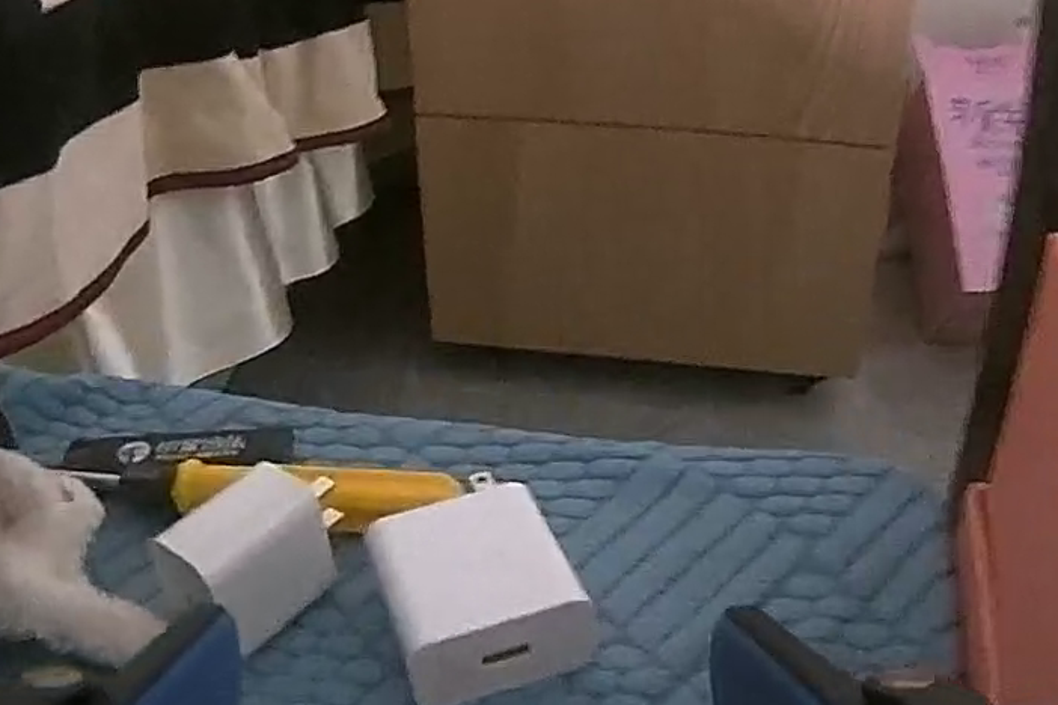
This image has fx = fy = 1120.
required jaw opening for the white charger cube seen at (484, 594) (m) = 0.052
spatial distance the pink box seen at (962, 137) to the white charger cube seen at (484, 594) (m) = 0.962
